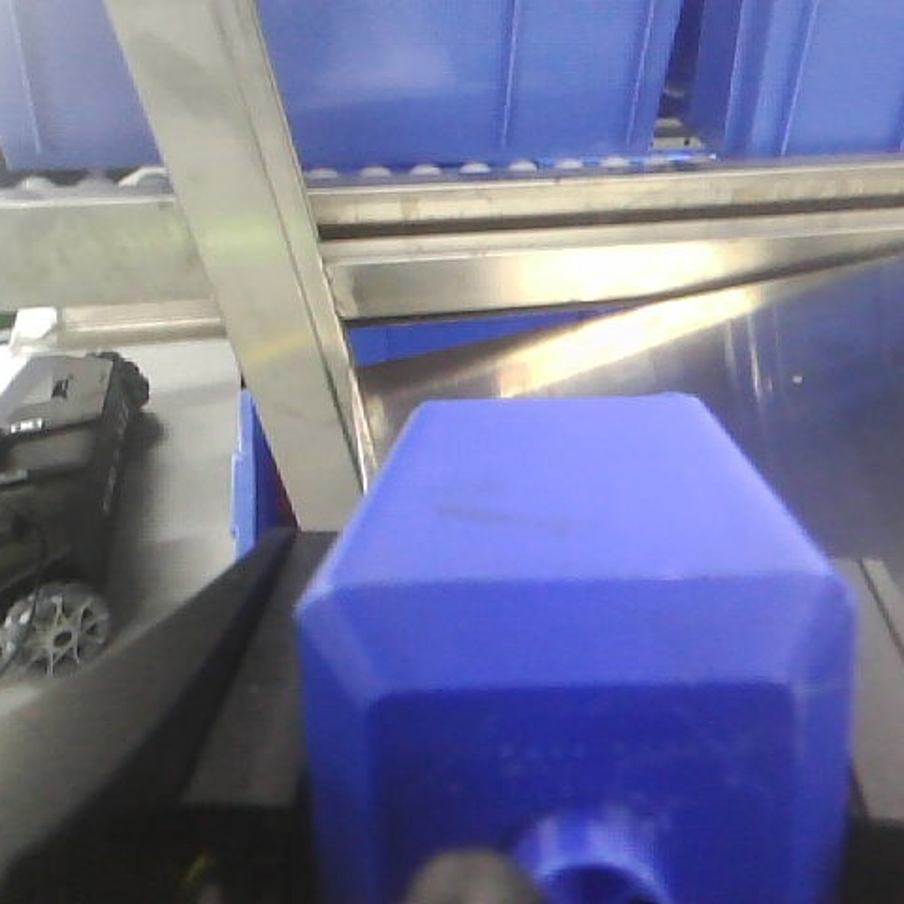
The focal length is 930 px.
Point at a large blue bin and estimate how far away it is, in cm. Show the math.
Location: (575, 631)
Edge pixels: (302, 649), (852, 649)
Apparent size = 852 - 302 = 550 px
True size ≈ 4.0 cm
Distance = focal length * true size / apparent size = 930 * 4.0 / 550 = 6.8 cm
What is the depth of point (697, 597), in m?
0.069
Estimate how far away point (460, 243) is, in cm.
56.8
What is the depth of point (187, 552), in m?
1.324
